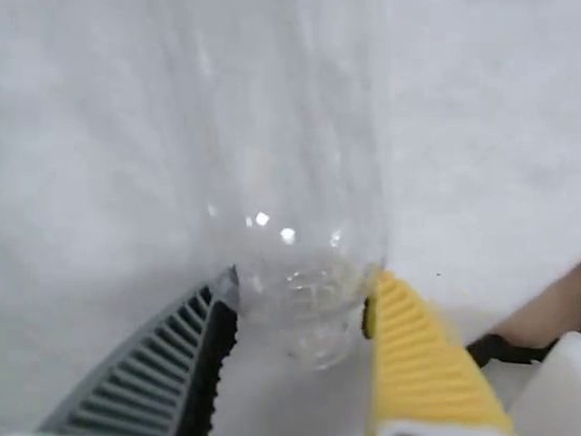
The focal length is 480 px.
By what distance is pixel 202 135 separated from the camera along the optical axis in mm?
119

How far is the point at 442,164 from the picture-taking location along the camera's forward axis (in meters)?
0.127

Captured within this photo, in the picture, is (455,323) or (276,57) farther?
(455,323)

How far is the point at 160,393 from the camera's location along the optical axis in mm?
89

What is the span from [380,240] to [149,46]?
0.254 ft

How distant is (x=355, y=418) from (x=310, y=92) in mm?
106

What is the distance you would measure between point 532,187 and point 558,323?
2.23 inches

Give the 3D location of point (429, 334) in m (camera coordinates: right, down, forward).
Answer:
(0.030, 0.025, 0.104)

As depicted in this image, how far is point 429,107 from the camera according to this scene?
4.76 inches

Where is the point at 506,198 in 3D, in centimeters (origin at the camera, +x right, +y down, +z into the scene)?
(5.9, -0.5, 13.3)

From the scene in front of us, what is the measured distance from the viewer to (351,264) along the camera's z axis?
0.421ft

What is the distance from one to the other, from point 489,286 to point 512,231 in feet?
0.060

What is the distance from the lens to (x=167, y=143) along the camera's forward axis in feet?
0.386

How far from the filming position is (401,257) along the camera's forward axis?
137mm

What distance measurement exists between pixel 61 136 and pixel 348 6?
0.074 m

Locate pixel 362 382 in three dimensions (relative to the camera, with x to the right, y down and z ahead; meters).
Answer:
(0.023, 0.052, 0.153)

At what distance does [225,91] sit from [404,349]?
73mm

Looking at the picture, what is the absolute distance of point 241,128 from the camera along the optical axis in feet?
0.395

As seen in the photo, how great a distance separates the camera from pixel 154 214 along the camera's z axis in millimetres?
124
